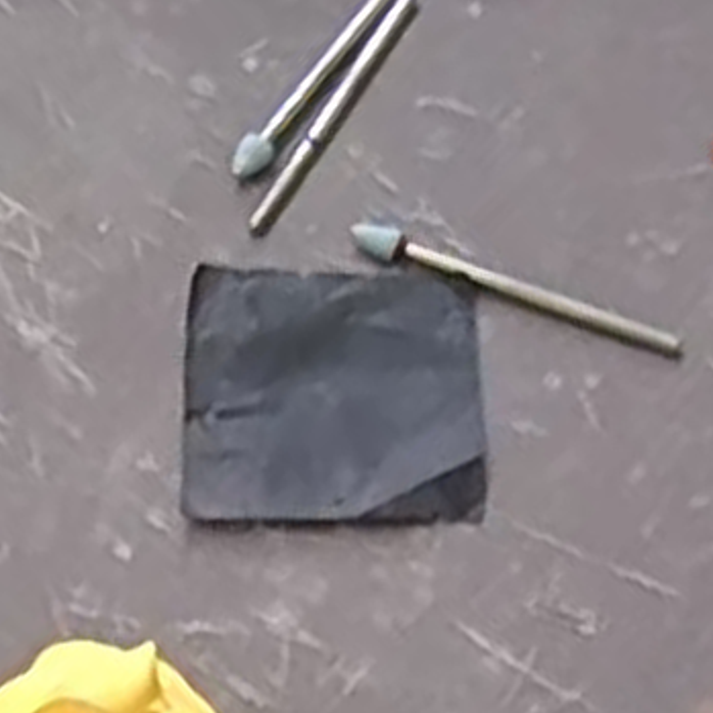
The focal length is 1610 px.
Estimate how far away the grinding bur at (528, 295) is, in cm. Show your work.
Endpoints: (349, 231), (680, 343)
Physical size ≈ 4.3 cm
Size in the image = √((680 − 349)² + (343 − 231)²) = 349 px
Distance from the camera = focal length × physical size / size in the image = 1610 × 4.3 / 349 = 19.8 cm
